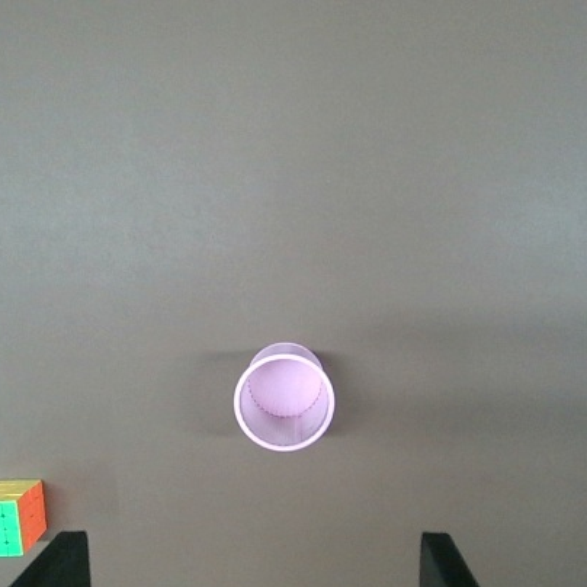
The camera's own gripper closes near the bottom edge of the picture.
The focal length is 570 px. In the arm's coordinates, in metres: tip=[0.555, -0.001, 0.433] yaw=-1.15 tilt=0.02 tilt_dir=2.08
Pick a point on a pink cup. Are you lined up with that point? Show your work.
Pink cup: pixel (284, 397)
Spot straight below the gripper: (288, 377)
Offset right in the picture: about -0.005 m
Offset up in the picture: about -0.022 m
Picture right, in the arm's axes = (cos(yaw), sin(yaw)) = (cos(-1.15), sin(-1.15)) = (0.408, -0.913)
Picture up, in the arm's axes = (-sin(yaw), cos(yaw)) = (0.913, 0.408)
Move = offset right * picture right + offset up * picture up = -0.005 * (0.408, -0.913) + (-0.022) * (0.913, 0.408) = (-0.022, -0.004) m
Goal = tip + move = (0.555, -0.001) + (-0.022, -0.004) = (0.533, -0.005) m
Length of the move = sqrt((-0.022)^2 + (-0.004)^2) = 0.022 m
Lined up (within 0.02 m)? 0.022 >= 0.02, so no
